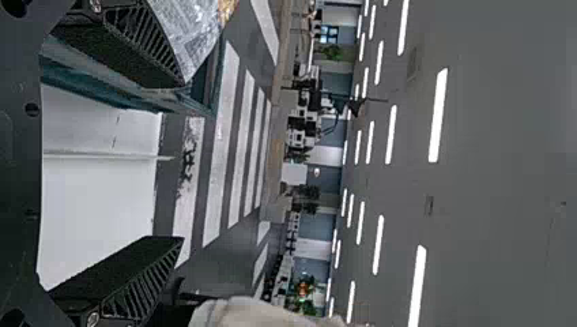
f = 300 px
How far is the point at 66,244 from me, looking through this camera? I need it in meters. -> 0.41 m
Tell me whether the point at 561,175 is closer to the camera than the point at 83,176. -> no
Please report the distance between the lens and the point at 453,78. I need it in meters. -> 3.71 m
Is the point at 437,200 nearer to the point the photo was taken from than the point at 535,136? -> no
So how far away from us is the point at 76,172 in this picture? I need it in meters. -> 0.42 m
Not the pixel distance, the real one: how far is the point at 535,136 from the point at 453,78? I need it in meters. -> 1.75 m
